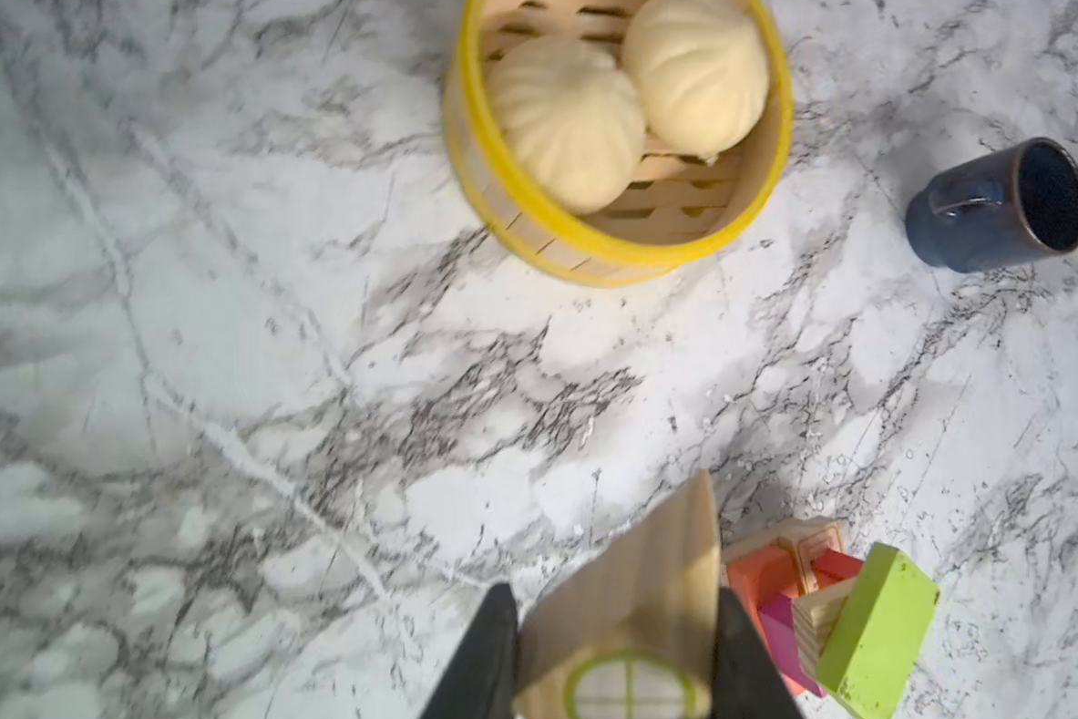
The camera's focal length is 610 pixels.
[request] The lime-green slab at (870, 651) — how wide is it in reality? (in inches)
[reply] Approx. 1.4 in
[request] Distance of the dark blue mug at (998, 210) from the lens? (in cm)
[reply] Approx. 34.1 cm
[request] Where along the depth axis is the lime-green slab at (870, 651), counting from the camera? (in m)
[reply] Approx. 0.245 m
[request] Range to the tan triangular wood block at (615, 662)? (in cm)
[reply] Approx. 8.1 cm
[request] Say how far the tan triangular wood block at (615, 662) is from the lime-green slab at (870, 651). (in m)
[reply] Approx. 0.216 m
